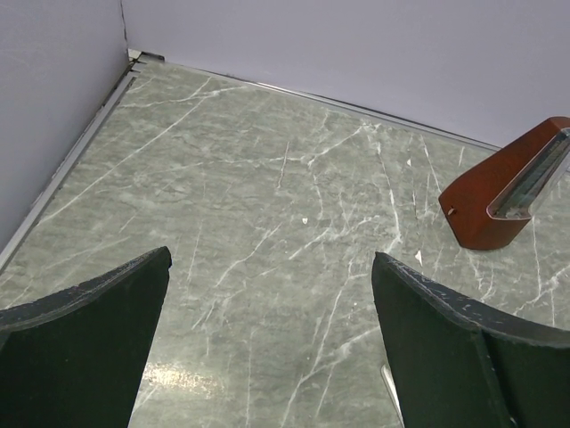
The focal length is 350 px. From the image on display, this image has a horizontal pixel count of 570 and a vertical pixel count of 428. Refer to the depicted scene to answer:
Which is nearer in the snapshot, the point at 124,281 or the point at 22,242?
the point at 124,281

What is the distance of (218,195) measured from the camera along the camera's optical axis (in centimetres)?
49.6

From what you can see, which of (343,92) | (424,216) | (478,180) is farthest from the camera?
(343,92)

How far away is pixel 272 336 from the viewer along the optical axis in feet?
1.317

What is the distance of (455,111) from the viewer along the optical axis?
0.681 m

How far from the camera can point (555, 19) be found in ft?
1.756

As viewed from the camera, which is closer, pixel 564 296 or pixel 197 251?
pixel 197 251

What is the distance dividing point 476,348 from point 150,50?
2.404ft

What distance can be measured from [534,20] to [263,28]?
0.432 m

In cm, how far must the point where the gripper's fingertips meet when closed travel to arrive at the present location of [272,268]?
30.5

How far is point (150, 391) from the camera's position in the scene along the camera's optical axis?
34.5 cm

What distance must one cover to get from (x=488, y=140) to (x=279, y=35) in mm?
481

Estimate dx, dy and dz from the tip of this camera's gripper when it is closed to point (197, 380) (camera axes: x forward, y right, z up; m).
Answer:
(0.210, -0.084, -0.152)

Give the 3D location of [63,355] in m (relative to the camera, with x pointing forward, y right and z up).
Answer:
(0.078, -0.050, -0.031)

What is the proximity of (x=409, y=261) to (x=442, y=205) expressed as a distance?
0.140m

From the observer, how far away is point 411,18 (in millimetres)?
559

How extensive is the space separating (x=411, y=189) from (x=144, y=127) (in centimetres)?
44.3

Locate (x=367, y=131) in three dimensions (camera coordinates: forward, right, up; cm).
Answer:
(65.0, 15.6, 15.8)

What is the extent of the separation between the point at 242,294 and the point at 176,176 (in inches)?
7.87

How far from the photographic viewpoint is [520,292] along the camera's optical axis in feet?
1.690

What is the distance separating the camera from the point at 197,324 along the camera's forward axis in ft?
1.284

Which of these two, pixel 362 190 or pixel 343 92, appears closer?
pixel 362 190

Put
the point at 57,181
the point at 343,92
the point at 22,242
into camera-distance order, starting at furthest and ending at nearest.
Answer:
1. the point at 343,92
2. the point at 57,181
3. the point at 22,242

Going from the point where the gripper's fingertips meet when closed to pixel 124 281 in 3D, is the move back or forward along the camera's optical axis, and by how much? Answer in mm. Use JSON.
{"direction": "back", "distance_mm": 43}

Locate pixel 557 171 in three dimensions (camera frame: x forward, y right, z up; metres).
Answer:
(0.457, 0.362, 0.059)

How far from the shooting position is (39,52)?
1.368 ft

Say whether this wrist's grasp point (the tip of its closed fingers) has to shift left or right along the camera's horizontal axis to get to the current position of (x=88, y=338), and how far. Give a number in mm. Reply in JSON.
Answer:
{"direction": "left", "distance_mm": 44}
